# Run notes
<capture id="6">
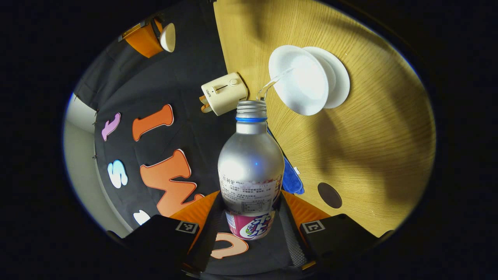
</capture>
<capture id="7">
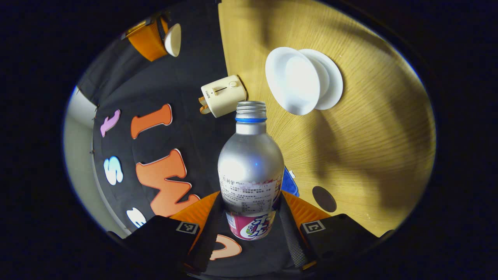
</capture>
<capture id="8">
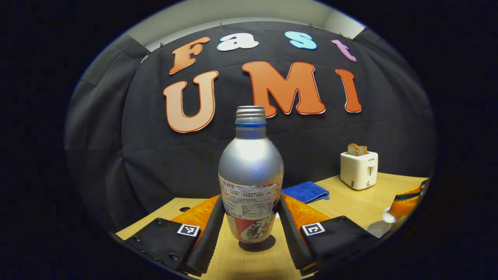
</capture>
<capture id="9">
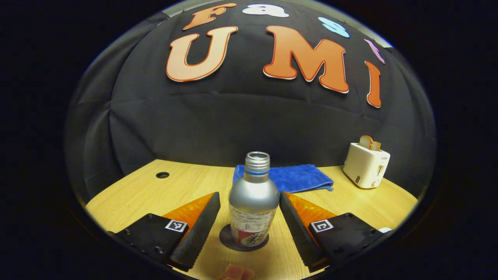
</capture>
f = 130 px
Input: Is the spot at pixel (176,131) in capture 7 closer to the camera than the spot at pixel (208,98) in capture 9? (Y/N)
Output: N
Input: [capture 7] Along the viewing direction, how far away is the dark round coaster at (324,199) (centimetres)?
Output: 20.3 cm
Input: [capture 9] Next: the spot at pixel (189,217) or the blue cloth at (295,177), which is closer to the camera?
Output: The spot at pixel (189,217)
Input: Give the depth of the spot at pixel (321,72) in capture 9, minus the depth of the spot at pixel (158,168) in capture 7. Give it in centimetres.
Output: -12.1 cm
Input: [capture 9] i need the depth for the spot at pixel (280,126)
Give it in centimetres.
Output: 34.8 cm
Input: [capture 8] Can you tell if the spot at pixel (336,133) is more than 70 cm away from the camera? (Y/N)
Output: N
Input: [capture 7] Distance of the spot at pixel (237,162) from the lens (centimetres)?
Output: 8.8 cm
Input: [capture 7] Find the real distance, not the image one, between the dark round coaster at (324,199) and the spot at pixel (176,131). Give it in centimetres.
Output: 58.1 cm
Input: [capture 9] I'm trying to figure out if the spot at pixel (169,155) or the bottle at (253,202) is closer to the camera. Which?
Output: The bottle at (253,202)
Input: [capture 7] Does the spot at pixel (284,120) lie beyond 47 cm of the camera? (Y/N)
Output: N
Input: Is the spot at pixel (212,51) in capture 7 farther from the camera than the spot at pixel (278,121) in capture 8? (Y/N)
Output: Y
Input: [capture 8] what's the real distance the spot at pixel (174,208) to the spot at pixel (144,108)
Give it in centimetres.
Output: 52.0 cm
